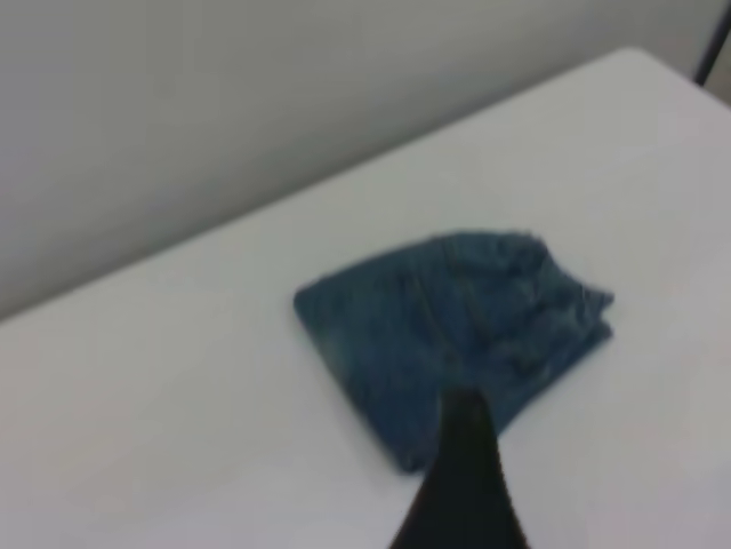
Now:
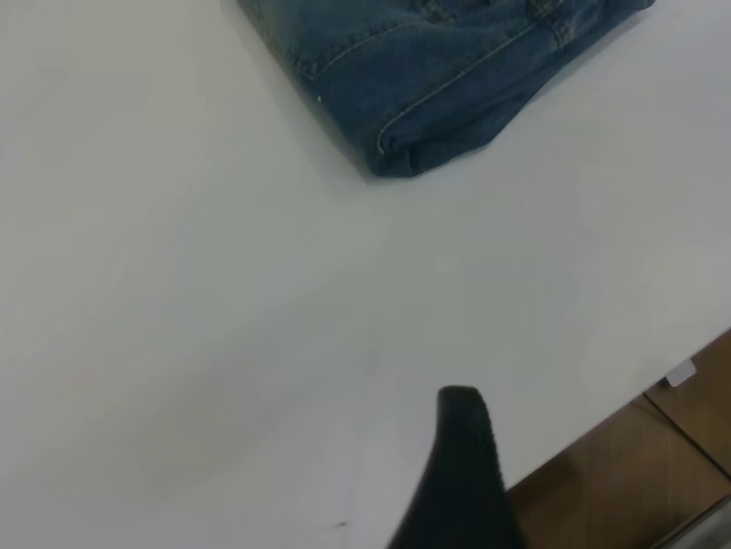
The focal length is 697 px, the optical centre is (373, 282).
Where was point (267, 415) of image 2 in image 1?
out of view
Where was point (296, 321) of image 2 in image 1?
out of view
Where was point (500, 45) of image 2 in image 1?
[497, 383]
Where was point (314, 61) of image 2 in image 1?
[361, 391]
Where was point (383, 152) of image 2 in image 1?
[411, 463]
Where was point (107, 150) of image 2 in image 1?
[208, 459]
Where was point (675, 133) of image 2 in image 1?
[629, 456]
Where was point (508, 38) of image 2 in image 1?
[503, 377]
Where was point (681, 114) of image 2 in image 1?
[633, 441]
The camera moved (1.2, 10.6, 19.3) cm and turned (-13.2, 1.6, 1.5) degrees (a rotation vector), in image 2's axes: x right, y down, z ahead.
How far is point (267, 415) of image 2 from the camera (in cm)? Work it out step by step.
In image 1: out of view, so can't triangulate
Depth ≈ 41.9 cm
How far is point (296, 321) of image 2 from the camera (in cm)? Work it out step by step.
In image 1: out of view, so can't triangulate
Depth ≈ 44.1 cm
